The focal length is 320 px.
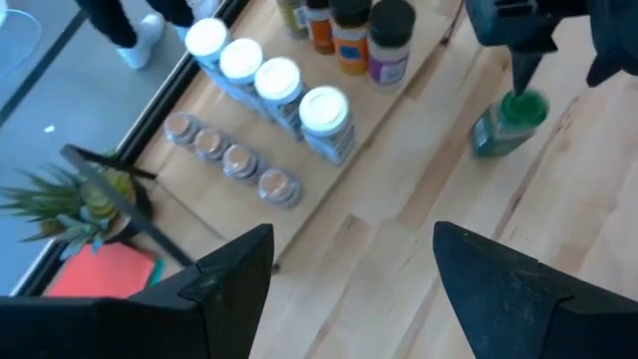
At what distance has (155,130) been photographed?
493mm

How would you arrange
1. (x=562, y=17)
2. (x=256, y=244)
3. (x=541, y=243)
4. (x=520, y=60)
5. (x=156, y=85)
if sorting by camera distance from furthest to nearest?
(x=156, y=85), (x=541, y=243), (x=520, y=60), (x=562, y=17), (x=256, y=244)

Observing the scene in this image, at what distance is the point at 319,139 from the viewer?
316mm

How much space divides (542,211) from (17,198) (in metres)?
0.632

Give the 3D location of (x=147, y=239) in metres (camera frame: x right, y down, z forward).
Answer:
(-0.248, 0.082, 0.456)

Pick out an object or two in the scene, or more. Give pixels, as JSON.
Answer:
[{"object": "slanted light-wood shelf", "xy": [405, 85]}]

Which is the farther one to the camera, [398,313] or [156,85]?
[156,85]

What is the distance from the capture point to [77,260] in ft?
1.435

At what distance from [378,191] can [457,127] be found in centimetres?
13.8

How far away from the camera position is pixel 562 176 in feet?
1.316

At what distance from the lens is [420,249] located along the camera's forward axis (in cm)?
40.5

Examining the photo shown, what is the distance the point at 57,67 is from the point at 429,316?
202.3cm

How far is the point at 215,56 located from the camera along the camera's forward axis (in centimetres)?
33.8

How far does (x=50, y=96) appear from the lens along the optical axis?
1562 mm

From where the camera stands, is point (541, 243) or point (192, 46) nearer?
point (192, 46)

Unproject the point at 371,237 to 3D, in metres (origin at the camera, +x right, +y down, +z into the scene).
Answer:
(0.064, 0.072, 0.417)

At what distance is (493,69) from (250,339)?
48.4 cm

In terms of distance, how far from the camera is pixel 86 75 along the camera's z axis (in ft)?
5.114
